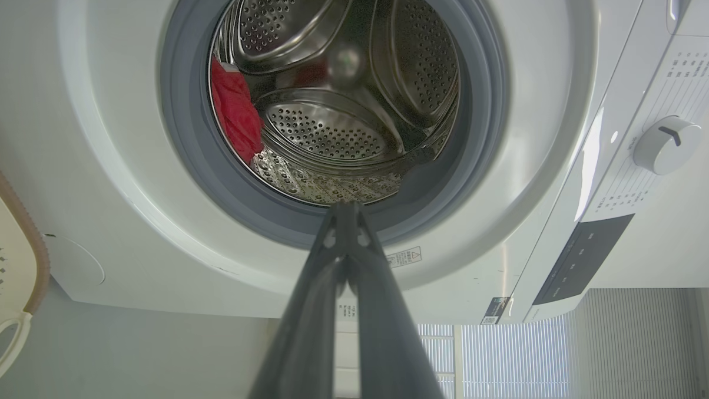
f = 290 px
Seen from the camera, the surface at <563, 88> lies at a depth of 10.4 in.
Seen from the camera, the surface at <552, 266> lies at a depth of 15.2 in.
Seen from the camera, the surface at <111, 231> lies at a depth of 14.6 in.
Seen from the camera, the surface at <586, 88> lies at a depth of 10.0 in.
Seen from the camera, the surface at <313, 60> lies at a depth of 24.6 in.
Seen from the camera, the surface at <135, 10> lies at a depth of 9.7 in.
